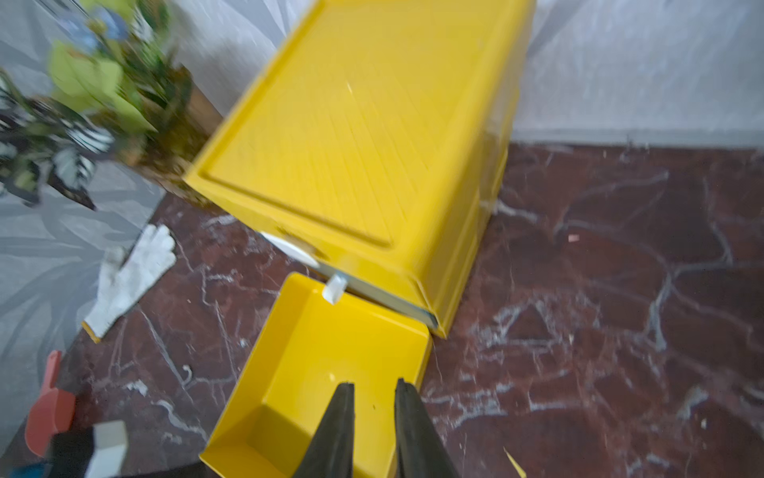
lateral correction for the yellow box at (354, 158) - 1.2 centimeters left.
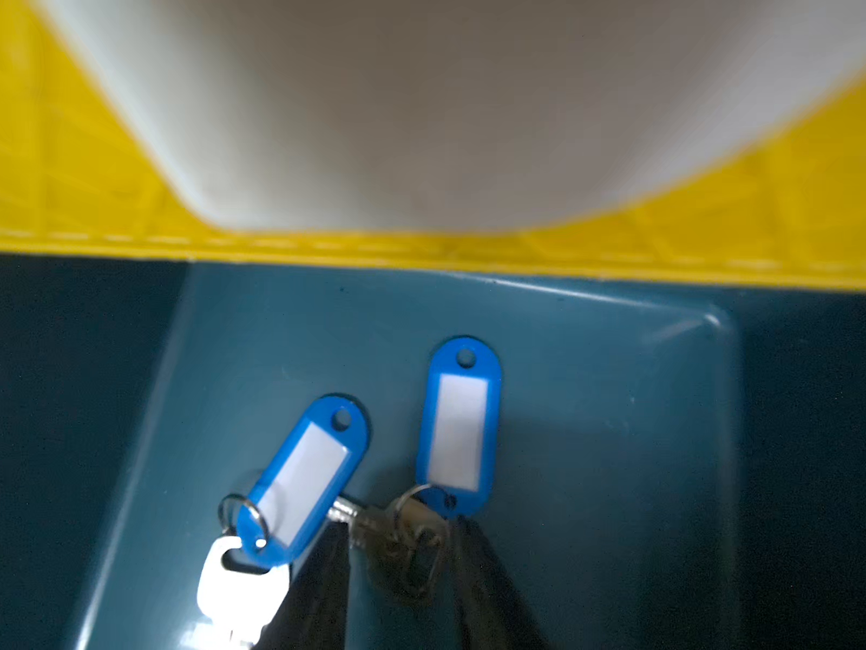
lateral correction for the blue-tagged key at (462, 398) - 2.0 centimeters right.
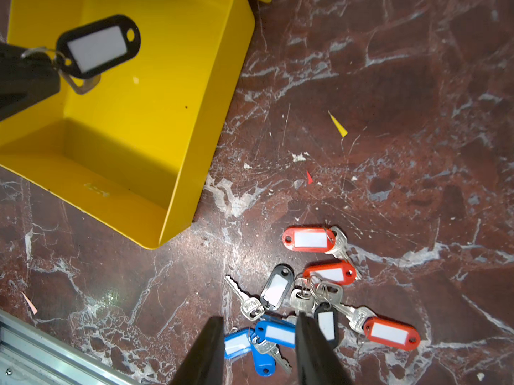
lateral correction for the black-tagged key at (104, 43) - 7.4 centimeters left.
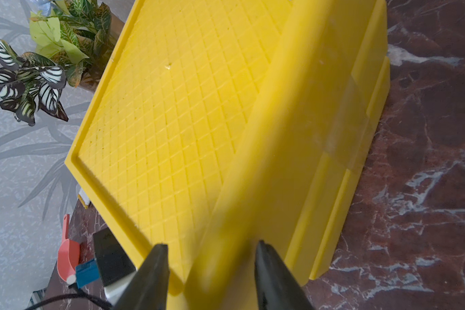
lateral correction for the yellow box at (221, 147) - 0.5 centimeters right.
